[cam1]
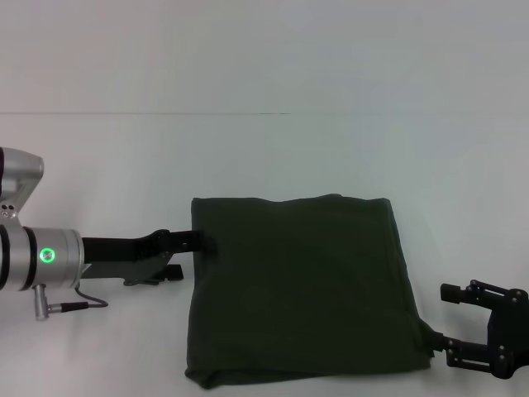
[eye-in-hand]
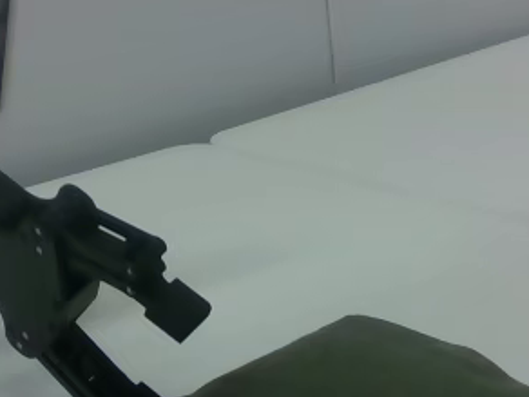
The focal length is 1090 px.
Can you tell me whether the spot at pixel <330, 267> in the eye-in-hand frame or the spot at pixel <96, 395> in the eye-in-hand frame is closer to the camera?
spot at pixel <96, 395> in the eye-in-hand frame
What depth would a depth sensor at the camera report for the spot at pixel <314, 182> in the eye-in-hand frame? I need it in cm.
83.3
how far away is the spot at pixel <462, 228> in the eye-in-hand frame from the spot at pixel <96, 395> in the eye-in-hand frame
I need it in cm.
28.0
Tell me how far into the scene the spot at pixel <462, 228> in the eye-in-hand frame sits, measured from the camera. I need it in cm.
68.2
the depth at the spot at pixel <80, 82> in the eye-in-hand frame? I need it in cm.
100.0
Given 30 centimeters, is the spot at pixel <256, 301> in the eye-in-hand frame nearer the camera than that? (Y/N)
N
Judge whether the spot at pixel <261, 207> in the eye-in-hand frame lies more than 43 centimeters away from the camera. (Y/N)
Y
